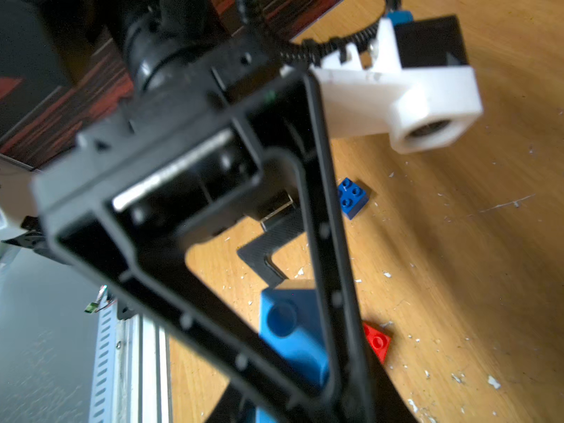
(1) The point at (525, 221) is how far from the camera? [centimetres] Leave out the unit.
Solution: 19.0
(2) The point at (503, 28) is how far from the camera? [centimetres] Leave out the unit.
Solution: 27.2
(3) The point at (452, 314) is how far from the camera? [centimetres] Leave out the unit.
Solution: 19.2
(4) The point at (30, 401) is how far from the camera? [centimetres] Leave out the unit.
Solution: 39.3
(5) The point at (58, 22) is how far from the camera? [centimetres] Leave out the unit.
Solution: 10.4
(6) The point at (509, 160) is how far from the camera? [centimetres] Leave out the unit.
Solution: 21.3
